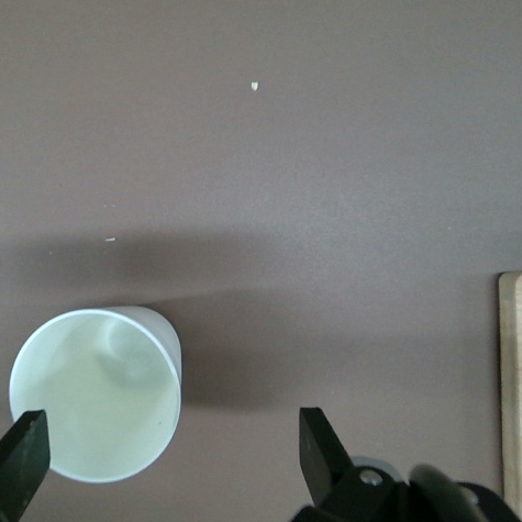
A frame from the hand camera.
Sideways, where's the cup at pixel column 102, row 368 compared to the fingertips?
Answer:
Left: 4.8 centimeters.
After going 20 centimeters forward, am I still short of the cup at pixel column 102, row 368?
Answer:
Nope.
